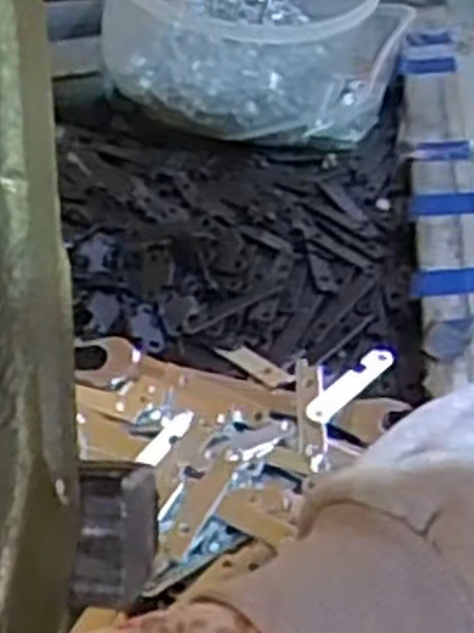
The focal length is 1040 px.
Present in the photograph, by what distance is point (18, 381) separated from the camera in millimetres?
141

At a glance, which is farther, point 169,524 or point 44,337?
point 169,524

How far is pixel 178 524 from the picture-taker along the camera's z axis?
38.6 cm

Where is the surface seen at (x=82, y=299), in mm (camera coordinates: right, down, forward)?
(-72, -8, 484)

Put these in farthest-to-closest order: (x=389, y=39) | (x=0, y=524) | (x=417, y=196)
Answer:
(x=389, y=39) > (x=417, y=196) > (x=0, y=524)

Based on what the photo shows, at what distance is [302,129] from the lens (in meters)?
0.567

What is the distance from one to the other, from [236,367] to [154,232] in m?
0.103

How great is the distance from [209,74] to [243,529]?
0.281 meters

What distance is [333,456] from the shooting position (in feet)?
1.350

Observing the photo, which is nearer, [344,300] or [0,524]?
[0,524]

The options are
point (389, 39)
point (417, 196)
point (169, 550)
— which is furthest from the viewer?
point (389, 39)

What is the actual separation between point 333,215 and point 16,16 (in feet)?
1.295

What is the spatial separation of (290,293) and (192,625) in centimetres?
24.0

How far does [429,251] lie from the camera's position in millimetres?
481

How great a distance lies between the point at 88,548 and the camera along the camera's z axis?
0.513 ft

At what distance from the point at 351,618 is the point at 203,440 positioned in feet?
0.514

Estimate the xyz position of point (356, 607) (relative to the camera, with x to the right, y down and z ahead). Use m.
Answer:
(0.030, 0.073, 0.266)

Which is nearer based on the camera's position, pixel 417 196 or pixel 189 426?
pixel 189 426

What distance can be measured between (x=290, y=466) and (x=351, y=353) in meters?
0.068

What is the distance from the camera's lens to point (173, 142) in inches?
22.87

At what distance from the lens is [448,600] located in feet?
0.890

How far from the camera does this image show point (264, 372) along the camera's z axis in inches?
17.52

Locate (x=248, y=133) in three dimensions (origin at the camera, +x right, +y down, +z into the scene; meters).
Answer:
(0.006, -0.098, 0.562)
